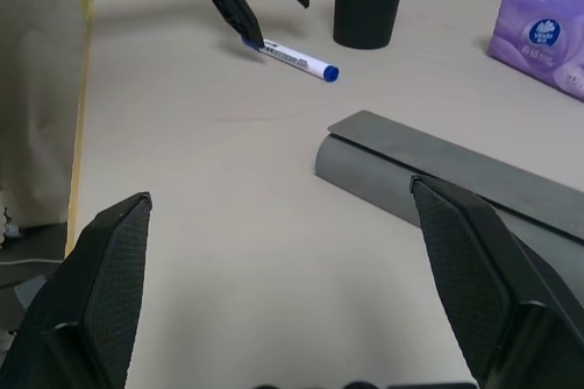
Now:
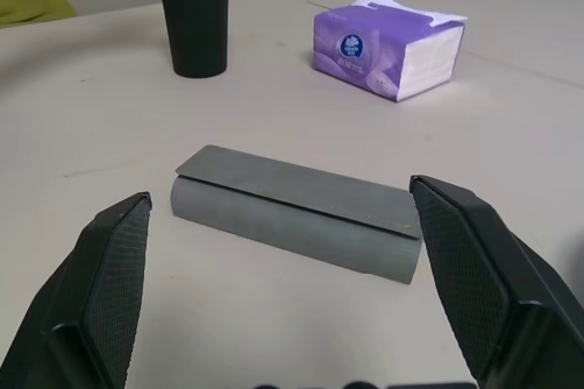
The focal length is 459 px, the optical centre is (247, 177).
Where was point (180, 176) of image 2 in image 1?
[332, 135]
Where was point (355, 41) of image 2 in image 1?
[550, 27]
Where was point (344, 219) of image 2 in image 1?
[514, 213]
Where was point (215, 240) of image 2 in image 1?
[356, 208]
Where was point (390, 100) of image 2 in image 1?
[581, 101]
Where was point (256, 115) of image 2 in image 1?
[416, 94]
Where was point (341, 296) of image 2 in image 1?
hidden
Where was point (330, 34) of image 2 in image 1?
[520, 17]
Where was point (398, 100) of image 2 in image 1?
out of view
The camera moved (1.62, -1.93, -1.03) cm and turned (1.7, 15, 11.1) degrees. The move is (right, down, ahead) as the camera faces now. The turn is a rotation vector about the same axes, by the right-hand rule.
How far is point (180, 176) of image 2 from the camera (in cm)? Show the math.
In image 1: (332, 135)
Lens distortion: small
Without the rotation = (332, 135) rotated by (-1.7, -15, -11.1) degrees = (203, 145)
Parallax in y = 145 − 176 = -31 px
Pixels from centre = 145 − 177 = -32 px
Depth = (focal length × move down − pixels from centre × move ahead) ÷ parallax = (459 × (-1.93) − (-32) × (-1.03)) ÷ (-31) = (-885.87 − 32.96) ÷ (-31) = -918.83 ÷ (-31) = 29.6 cm
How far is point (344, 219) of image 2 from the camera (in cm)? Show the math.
In image 1: (514, 213)
Lens distortion: small
Without the rotation = (514, 213) rotated by (-1.7, -15, -11.1) degrees = (375, 186)
Parallax in y = 186 − 219 = -33 px
Pixels from centre = 186 − 177 = 9 px
Depth = (focal length × move down − pixels from centre × move ahead) ÷ parallax = (459 × (-1.93) − 9 × (-1.03)) ÷ (-33) = (-885.87 − (-9.27)) ÷ (-33) = -876.6 ÷ (-33) = 26.6 cm
